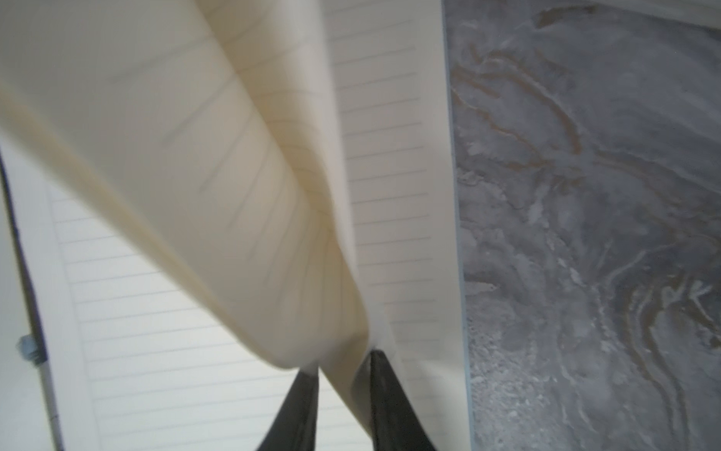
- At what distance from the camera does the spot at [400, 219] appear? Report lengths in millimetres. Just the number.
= 111
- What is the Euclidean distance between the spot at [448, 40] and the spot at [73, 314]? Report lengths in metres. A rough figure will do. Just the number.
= 0.19
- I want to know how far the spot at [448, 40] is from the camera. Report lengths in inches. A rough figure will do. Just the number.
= 4
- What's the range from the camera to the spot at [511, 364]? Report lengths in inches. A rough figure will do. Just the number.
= 5
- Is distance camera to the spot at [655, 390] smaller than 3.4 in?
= No
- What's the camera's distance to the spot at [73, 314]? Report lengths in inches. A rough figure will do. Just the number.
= 4
